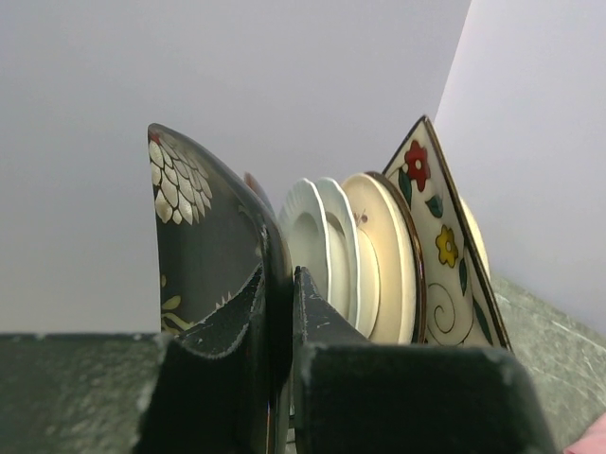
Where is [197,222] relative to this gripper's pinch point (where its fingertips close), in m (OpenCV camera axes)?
(-0.044, -0.021, 0.028)

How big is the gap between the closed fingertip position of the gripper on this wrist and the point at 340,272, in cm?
12.9

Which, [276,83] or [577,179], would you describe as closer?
[276,83]

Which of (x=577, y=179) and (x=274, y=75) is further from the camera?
(x=577, y=179)

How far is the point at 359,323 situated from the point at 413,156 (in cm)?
16.2

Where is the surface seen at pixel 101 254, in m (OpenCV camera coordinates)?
(-0.231, 0.029, 0.425)

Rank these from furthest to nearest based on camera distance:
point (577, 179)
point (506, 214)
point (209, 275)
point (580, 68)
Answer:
point (506, 214) → point (577, 179) → point (580, 68) → point (209, 275)

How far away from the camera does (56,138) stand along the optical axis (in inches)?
13.24

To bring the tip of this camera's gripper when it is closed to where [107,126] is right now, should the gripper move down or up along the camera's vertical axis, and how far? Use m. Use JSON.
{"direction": "up", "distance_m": 0.119}

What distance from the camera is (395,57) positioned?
0.61m

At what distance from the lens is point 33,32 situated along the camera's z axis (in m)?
0.29

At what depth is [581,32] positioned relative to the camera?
0.57 m

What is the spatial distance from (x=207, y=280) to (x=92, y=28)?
279 millimetres

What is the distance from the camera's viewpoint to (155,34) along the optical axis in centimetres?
35.5

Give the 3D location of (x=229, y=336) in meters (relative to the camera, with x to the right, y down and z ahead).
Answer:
(-0.015, 0.023, 0.079)

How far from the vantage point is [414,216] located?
1.127 feet

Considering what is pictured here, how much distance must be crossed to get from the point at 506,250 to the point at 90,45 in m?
0.82

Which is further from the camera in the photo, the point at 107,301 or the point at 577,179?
the point at 577,179

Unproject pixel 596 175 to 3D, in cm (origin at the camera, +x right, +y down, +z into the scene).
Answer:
(50.3, -9.2, 62.5)

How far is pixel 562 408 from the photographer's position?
1.924 ft

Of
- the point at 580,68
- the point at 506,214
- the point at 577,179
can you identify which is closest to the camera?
the point at 580,68

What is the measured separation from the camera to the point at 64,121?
0.33m

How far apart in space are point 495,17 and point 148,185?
0.65 m

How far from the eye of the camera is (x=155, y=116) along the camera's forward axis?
390mm

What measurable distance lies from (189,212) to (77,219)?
0.28 meters

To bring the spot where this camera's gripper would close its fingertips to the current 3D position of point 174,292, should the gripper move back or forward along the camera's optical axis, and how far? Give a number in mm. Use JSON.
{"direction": "forward", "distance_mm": 47}

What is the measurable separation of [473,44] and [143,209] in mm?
652
